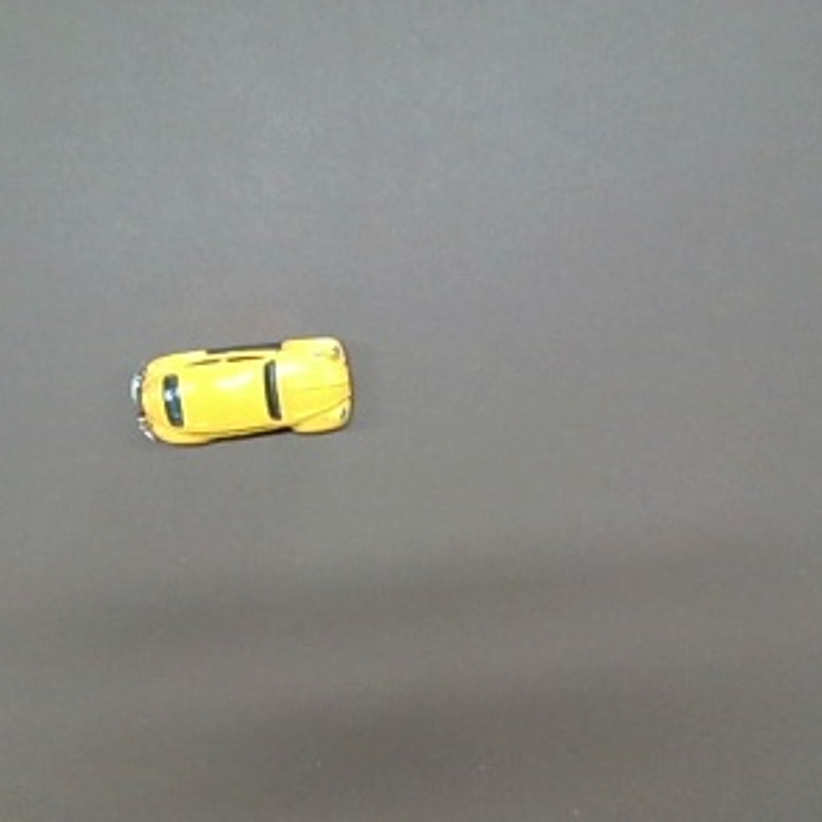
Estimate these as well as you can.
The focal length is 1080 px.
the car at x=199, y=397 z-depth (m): 0.53
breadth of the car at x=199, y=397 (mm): 45
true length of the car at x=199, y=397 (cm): 11
